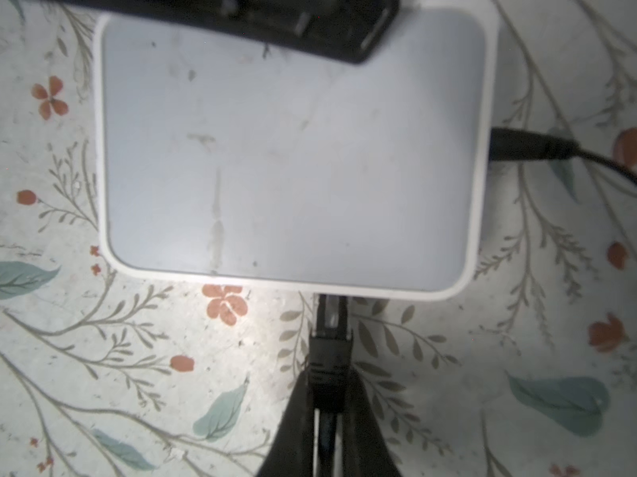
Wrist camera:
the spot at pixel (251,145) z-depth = 74 millimeters
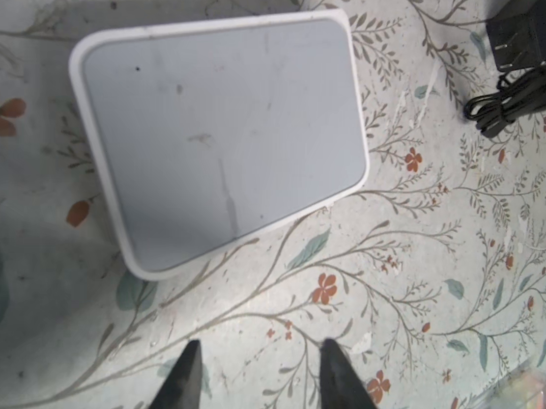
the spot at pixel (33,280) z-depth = 102 millimeters
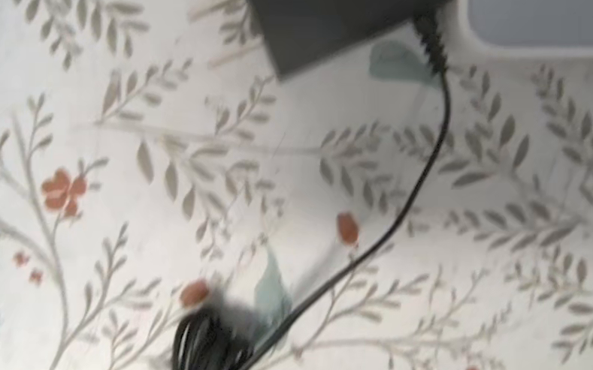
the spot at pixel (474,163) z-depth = 155 millimeters
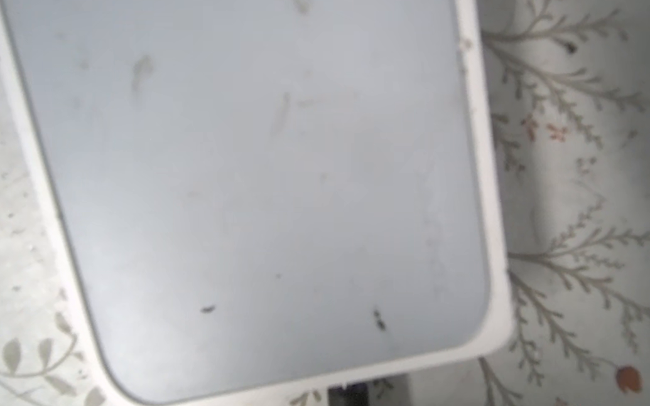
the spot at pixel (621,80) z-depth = 84 millimeters
